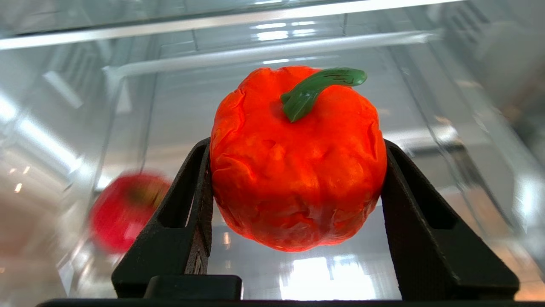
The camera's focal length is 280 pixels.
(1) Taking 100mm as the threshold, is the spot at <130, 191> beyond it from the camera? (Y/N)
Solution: Y
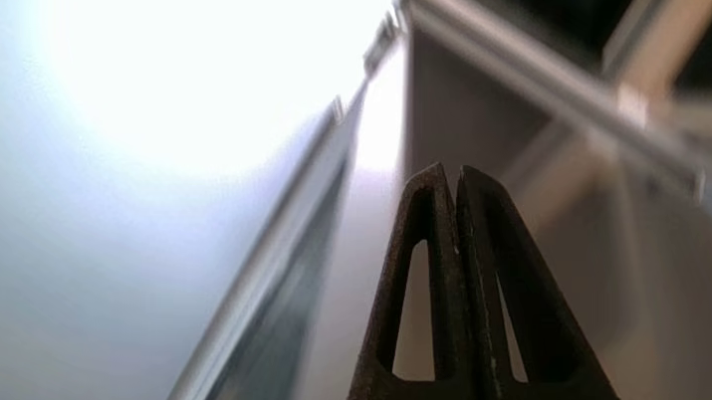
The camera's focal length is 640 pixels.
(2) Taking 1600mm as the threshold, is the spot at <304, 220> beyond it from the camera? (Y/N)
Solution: N
